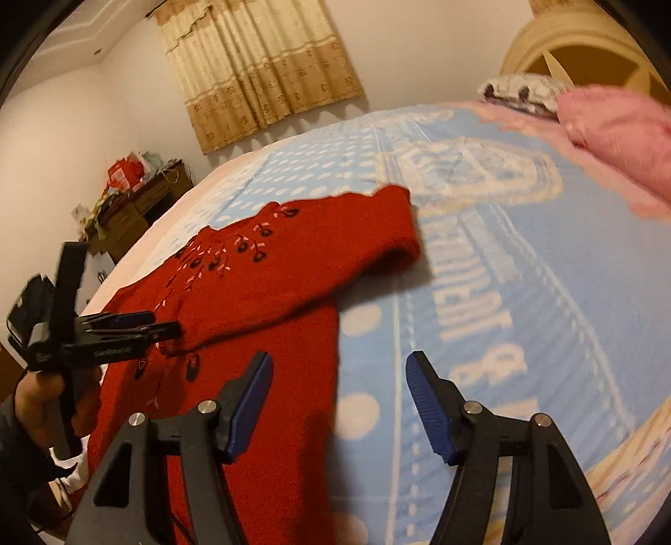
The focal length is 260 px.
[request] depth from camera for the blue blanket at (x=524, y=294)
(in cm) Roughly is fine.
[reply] 14
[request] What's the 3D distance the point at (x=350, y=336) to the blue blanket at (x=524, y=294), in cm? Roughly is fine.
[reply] 13
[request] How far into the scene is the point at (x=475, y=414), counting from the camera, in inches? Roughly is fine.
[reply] 3
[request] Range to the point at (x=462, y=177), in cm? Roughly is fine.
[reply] 33
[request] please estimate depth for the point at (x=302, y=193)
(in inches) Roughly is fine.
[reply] 17
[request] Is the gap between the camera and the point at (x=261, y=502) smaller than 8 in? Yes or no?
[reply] Yes.
